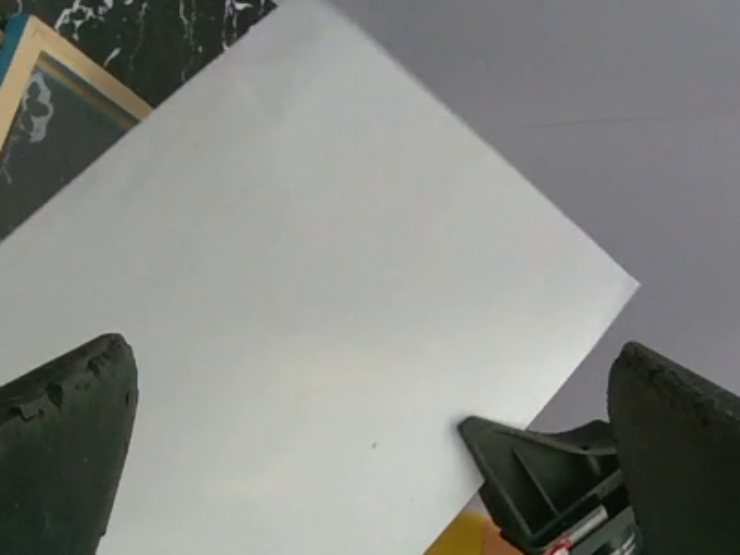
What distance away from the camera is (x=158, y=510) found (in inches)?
16.55

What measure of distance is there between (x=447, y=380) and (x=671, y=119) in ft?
1.88

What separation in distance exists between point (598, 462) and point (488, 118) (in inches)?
22.79

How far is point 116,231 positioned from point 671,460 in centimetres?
35.1

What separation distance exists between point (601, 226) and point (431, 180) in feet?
1.64

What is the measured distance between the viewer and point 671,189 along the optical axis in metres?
0.89

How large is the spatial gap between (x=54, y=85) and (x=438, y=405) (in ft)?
1.03

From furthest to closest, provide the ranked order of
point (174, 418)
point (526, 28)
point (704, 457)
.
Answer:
point (526, 28) > point (174, 418) > point (704, 457)

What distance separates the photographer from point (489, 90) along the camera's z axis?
2.922 ft

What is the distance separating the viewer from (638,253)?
0.89 metres

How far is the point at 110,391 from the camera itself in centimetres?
13.5

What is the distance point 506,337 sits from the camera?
0.48 metres

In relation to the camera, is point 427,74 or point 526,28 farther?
point 427,74

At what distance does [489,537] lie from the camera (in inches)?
28.86

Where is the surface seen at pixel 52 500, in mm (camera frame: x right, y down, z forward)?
(-44, 31, 112)

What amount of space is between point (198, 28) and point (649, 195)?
1.774ft

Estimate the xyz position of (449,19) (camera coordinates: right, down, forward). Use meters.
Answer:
(0.076, -0.244, 0.738)

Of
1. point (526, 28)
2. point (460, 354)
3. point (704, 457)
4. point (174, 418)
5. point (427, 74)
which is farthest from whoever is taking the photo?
point (427, 74)

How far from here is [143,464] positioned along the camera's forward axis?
418 millimetres

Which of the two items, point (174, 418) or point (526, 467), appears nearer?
point (174, 418)

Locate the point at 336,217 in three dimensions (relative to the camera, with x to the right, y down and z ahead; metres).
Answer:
(-0.019, -0.035, 0.456)

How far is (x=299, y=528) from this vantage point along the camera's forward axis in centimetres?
44.5

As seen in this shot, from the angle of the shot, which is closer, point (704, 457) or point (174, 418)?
point (704, 457)
